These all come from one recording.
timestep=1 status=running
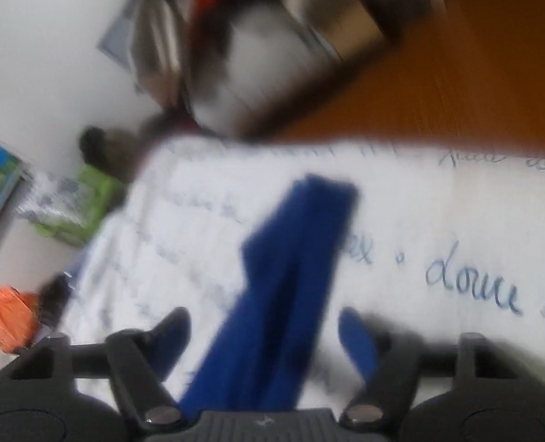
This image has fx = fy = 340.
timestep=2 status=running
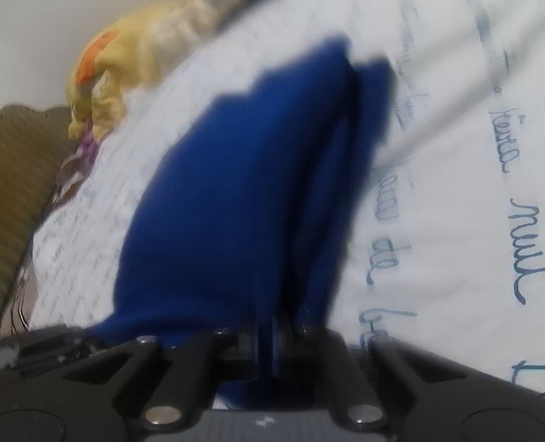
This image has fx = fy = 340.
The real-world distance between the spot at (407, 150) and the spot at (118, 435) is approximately 18 cm.
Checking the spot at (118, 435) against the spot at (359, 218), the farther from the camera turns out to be the spot at (359, 218).
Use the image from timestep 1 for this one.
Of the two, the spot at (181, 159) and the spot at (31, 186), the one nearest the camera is the spot at (181, 159).
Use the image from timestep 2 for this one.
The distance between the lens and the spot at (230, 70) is 49 cm.
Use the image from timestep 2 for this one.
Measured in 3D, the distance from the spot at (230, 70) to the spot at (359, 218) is 41 cm.
